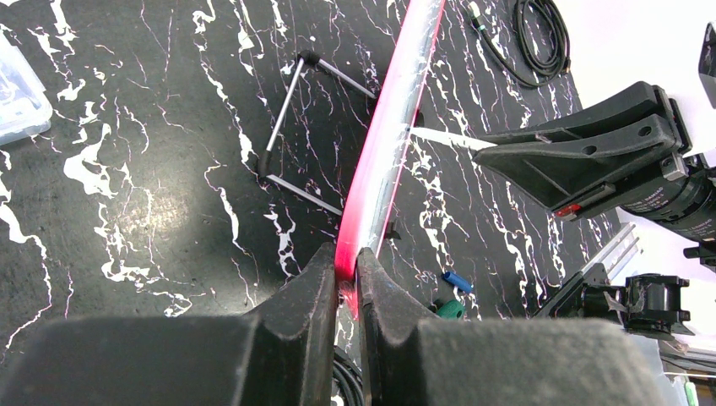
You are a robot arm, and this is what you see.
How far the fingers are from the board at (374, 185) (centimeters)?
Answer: 4.3
